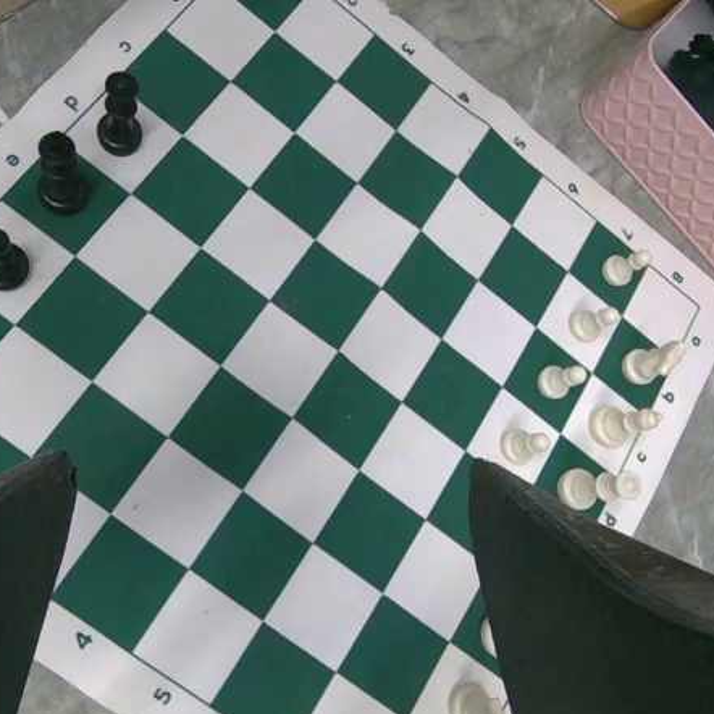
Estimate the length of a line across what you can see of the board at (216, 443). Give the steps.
Physical size ≈ 33.0 cm
Edge pixels: (63, 676), (461, 73)
Apparent size = sqrt((461 - 63)^2 + (676 - 73)^2) = 723 px
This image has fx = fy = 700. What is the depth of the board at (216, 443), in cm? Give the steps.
Distance from the camera = focal length * physical size / apparent size = 700 * 33.0 / 723 = 32.0 cm
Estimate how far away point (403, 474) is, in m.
0.305
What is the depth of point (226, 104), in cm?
31.5
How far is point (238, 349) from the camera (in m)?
0.295
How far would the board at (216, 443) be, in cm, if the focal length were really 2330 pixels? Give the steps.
Distance from the camera = focal length * physical size / apparent size = 2330 * 33.0 / 723 = 106.3 cm
